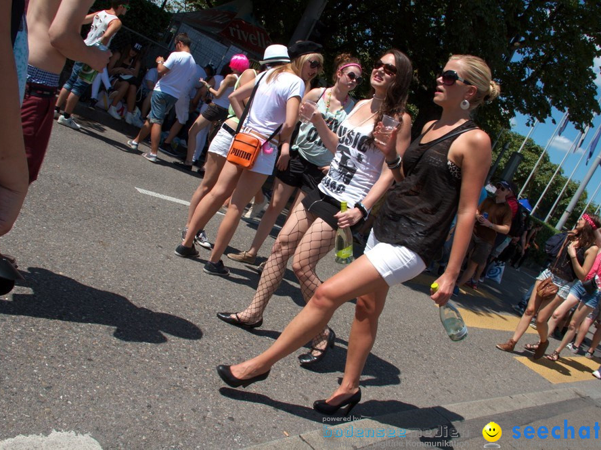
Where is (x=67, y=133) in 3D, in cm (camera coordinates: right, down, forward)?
(-343, -135, 806)

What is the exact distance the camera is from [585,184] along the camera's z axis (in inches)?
726

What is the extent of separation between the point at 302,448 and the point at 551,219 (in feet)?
264

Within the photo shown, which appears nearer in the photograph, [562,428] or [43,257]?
[43,257]

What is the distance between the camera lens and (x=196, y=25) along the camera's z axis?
14.2 meters

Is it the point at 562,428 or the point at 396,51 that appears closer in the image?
the point at 396,51

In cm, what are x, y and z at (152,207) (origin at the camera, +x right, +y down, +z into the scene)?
(-161, -19, 596)

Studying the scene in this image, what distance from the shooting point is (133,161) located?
8.15 meters

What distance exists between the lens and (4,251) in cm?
358

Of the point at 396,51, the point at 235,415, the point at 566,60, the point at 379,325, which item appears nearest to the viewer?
the point at 235,415

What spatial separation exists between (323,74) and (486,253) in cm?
936

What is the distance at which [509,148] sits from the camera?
66.2m

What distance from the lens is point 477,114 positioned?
12.4m

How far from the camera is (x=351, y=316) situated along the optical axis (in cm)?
527

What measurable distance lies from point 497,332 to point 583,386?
1280 mm

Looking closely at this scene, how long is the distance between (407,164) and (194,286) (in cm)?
197

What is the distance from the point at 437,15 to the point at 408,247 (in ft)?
36.9

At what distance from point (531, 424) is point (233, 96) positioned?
371 cm

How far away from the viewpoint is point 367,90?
587 inches

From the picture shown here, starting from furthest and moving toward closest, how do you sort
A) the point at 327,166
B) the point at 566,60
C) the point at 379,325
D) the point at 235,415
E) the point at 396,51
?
the point at 566,60, the point at 379,325, the point at 327,166, the point at 396,51, the point at 235,415

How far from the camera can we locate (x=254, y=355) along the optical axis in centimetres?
347

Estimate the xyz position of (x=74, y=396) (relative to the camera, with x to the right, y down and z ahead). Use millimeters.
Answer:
(-992, 755, 2400)

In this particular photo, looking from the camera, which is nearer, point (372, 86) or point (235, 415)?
point (235, 415)
